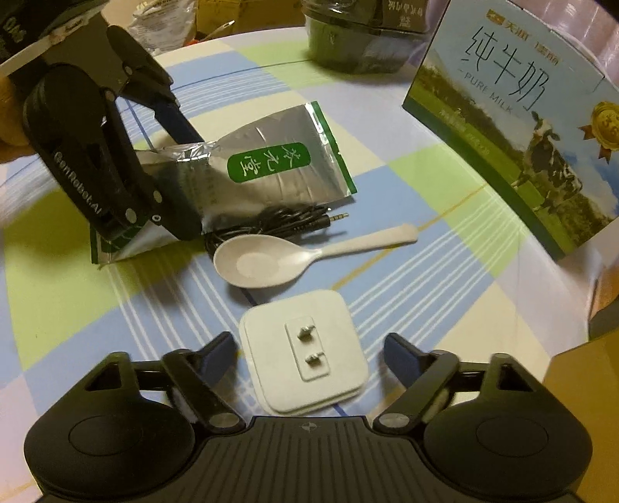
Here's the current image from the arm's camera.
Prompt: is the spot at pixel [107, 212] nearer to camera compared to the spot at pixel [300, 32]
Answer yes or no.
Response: yes

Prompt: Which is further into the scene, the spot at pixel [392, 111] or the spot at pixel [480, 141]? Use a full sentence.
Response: Checking the spot at pixel [392, 111] against the spot at pixel [480, 141], the farther from the camera turns out to be the spot at pixel [392, 111].

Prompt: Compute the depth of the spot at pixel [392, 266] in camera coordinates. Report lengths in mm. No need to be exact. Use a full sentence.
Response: From the lens, the spot at pixel [392, 266] is about 198 millimetres away.

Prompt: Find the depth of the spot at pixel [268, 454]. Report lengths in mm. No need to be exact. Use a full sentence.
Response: From the viewpoint of this photo, the spot at pixel [268, 454] is 48 millimetres away.

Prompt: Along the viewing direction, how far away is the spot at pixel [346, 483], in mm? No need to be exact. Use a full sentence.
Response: The spot at pixel [346, 483] lies at roughly 40 millimetres from the camera.

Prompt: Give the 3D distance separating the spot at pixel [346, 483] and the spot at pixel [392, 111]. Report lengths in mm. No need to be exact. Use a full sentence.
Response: A straight line from the spot at pixel [346, 483] to the spot at pixel [392, 111] would be 355 millimetres long.

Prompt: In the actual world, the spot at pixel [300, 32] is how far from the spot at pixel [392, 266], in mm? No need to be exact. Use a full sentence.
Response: Between the spot at pixel [300, 32] and the spot at pixel [392, 266], the distance is 456 millimetres.

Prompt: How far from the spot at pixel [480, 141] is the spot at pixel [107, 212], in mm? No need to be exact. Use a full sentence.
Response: The estimated distance from the spot at pixel [480, 141] to the spot at pixel [107, 212] is 332 millimetres.

